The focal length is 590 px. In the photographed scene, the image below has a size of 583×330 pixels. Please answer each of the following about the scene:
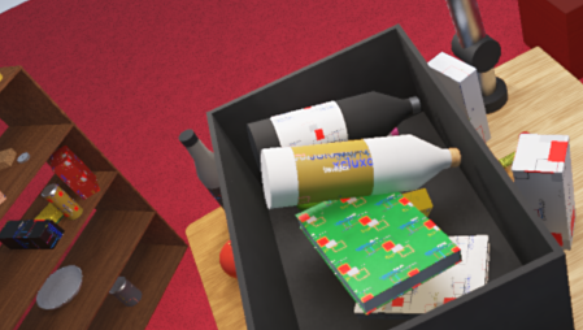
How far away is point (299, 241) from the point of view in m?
1.145

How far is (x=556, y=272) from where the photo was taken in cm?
68.2

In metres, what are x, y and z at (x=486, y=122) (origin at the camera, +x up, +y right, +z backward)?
(0.081, 0.369, -1.093)

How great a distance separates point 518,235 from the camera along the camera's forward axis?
836 millimetres

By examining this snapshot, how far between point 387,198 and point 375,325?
0.213 meters

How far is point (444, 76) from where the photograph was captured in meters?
1.039

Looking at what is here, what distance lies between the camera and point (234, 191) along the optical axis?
103.1cm

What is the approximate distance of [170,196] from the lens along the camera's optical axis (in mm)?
2788

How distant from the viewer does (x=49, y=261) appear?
2.014m

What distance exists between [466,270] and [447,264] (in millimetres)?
151

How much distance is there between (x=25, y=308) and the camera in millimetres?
1910

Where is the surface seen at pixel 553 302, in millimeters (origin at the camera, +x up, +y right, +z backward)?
(-178, 339, -726)

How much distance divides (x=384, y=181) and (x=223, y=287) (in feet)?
1.390

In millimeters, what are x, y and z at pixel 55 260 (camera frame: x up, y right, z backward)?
(-302, -730, -2008)

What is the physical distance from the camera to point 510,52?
2.533 metres
